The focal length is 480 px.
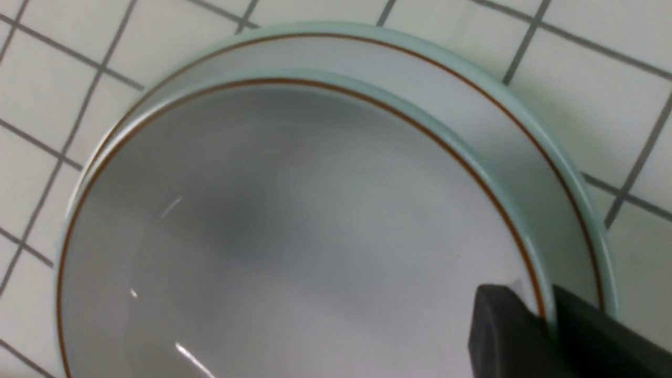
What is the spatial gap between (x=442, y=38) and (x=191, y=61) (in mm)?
90

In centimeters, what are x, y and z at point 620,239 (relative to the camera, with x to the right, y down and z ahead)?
(8.5, 1.3, 14.9)

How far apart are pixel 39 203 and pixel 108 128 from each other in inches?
1.66

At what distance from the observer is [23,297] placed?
0.191m

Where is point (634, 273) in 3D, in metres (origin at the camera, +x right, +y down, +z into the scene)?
(0.089, 0.023, 0.148)

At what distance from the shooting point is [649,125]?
5.86 inches

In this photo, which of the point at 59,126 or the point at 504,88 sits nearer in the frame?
the point at 504,88

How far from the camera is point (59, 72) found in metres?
0.193

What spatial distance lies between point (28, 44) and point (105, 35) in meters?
0.037

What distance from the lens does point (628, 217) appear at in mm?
149

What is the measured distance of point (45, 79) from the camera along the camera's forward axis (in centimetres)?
19.4

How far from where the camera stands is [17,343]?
191 millimetres

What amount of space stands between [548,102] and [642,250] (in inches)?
2.14

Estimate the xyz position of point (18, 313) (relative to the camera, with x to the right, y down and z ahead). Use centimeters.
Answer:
(-13.1, 4.7, 19.2)

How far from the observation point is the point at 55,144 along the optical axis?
19.2cm

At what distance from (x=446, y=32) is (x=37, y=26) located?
16.5 cm

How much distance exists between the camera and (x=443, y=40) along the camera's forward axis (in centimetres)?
16.3

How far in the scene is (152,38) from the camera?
0.185 m

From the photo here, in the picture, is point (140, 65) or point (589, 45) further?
point (140, 65)

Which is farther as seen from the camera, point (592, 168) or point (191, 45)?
point (191, 45)
